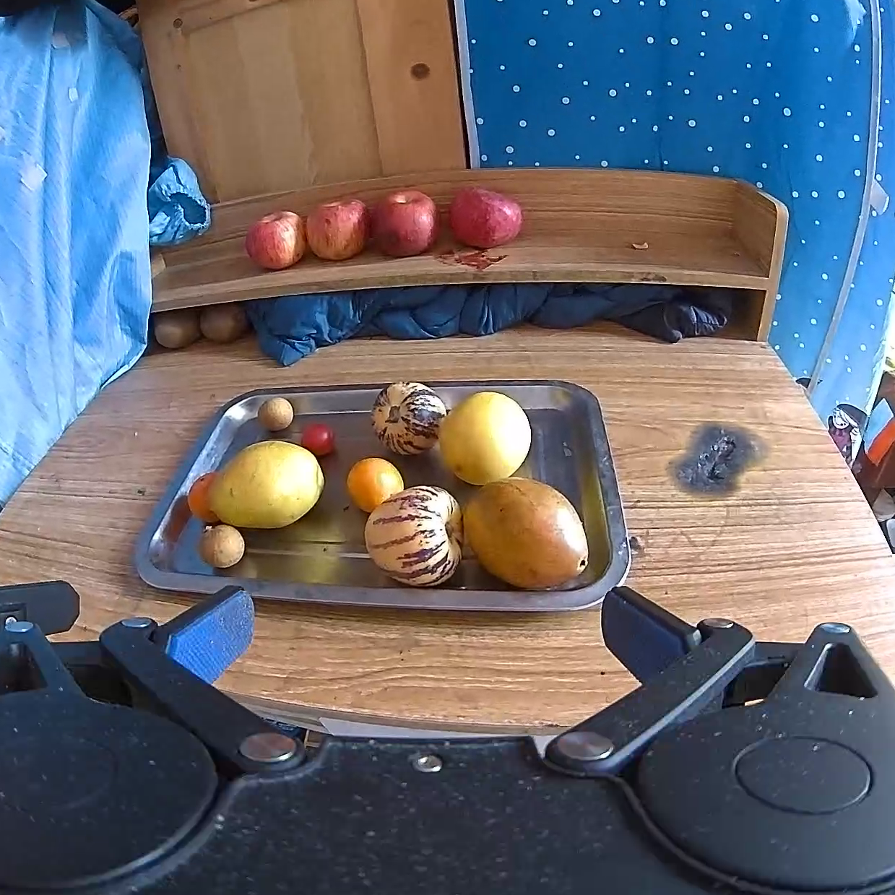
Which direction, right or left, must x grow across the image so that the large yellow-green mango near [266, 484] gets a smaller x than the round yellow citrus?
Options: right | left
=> right
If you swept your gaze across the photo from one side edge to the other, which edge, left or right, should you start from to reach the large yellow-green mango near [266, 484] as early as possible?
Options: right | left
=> left
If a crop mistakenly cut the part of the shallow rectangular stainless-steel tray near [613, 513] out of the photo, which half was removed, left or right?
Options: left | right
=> right
